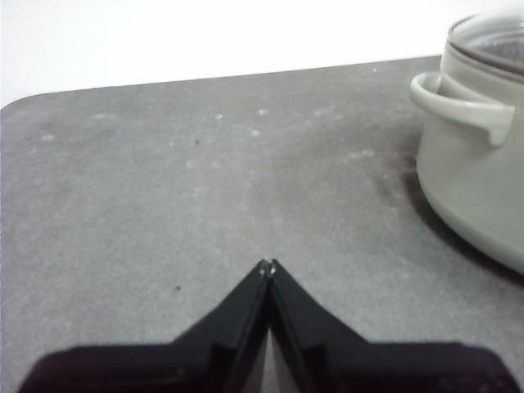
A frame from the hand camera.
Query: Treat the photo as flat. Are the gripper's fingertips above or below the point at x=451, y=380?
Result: The gripper's fingertips appear above the point at x=451, y=380 in the photo.
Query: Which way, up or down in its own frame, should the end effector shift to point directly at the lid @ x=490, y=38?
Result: Move the gripper up.
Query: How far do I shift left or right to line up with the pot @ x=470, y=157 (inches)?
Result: My estimate is 5.2 in right.
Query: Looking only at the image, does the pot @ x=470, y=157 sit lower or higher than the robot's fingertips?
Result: The pot @ x=470, y=157 is higher in the image.
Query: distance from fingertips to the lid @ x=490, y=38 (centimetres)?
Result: I'd put it at 30.8 cm.
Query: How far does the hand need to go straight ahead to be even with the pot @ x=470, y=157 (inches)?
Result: 4.9 in in the pointing direction.
